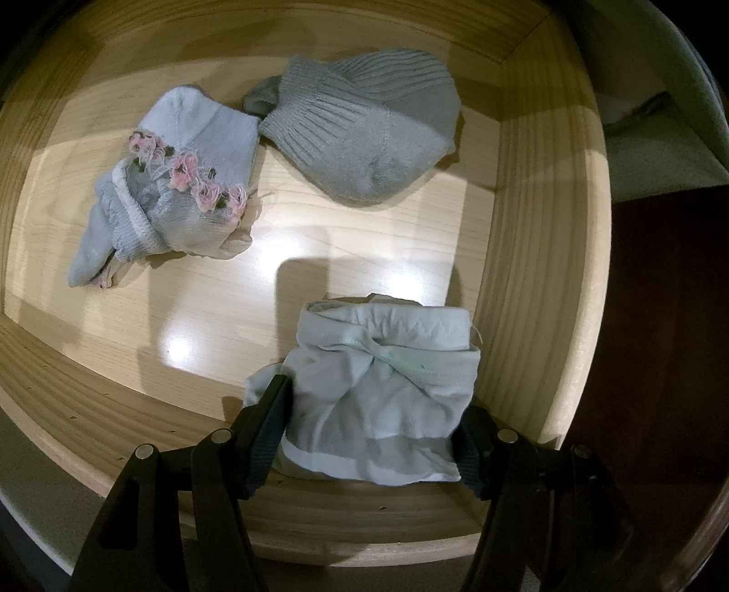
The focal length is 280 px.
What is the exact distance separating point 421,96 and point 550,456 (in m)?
0.166

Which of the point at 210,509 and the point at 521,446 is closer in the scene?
the point at 210,509

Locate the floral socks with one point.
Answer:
[168, 191]

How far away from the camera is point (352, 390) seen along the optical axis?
9.9 cm

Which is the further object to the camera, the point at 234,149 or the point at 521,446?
the point at 234,149

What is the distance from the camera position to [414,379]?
0.096 meters

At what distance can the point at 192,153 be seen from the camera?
9.9 cm

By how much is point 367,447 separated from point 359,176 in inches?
4.33

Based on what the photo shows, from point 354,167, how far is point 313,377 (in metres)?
0.089

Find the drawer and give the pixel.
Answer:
(538,254)

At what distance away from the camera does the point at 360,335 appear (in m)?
0.098

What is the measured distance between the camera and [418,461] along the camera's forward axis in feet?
0.286

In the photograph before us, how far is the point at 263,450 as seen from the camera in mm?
77

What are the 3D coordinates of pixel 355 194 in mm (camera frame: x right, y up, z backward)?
(-4, 52, -120)

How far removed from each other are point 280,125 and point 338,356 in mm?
105

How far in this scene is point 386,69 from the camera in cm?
10.8

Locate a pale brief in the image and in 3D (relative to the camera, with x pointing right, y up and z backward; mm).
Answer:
[382,387], at (7, -28, -98)

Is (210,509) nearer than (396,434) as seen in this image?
Yes

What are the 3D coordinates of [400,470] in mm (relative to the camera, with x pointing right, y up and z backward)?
(13, -58, -88)

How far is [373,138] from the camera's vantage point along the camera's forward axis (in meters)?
0.112
